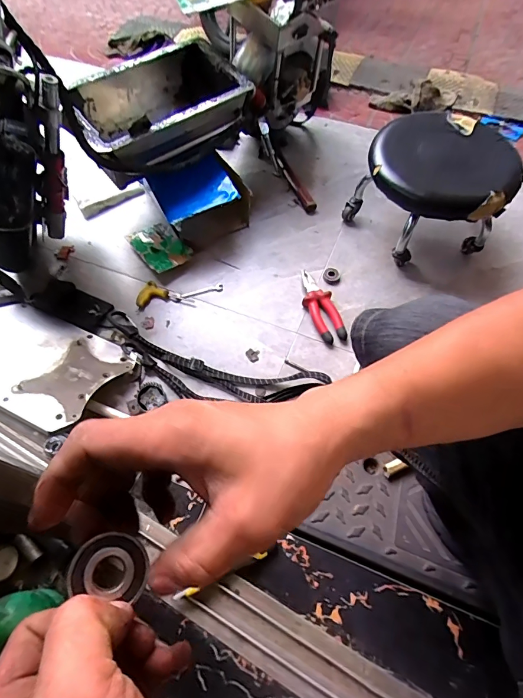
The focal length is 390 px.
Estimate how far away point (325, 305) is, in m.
0.867
